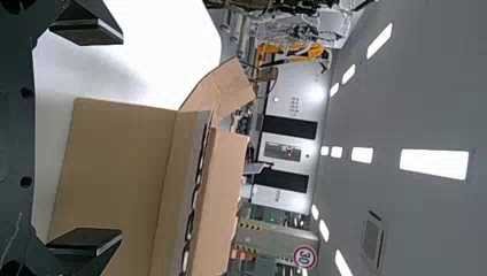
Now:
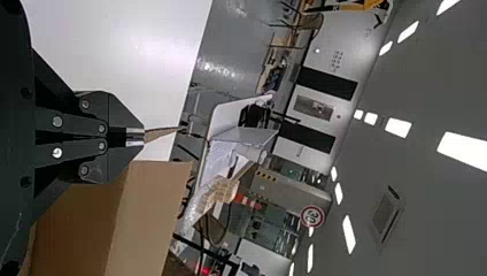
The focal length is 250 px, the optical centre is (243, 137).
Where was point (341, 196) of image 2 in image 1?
[327, 232]
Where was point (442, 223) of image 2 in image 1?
[424, 233]
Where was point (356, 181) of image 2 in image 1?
[338, 213]
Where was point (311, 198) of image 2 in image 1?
[299, 240]
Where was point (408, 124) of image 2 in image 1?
[370, 150]
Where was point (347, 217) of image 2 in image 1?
[338, 252]
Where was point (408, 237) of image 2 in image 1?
[399, 255]
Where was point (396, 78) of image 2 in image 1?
[350, 113]
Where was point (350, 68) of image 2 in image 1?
[308, 110]
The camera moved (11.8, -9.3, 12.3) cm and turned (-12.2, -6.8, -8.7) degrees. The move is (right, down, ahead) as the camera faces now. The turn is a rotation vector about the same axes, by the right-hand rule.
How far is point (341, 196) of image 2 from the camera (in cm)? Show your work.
Match in image 1: (327, 232)
Lens distortion: small
With the camera's turn undone = (327, 232) rotated by (12.2, 6.8, 8.7) degrees = (344, 191)
Disparity in y = 191 - 196 = -5 px, too small to triangulate
Estimated depth: about 698.9 cm
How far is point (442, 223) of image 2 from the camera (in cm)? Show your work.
Match in image 1: (424, 233)
Lens distortion: small
With the camera's turn undone = (424, 233) rotated by (12.2, 6.8, 8.7) degrees = (445, 210)
Disparity in y = 210 - 223 = -13 px
Pixels from centre = 210 - 137 = 73 px
Depth = (focal length * move down - pixels from centre * move ahead) / disparity = (250 * (-9.3) - 73 * 12.3) / (-13) = (-2325 - 897.9) / (-13) = -3222.9 / (-13) = 247.9 cm
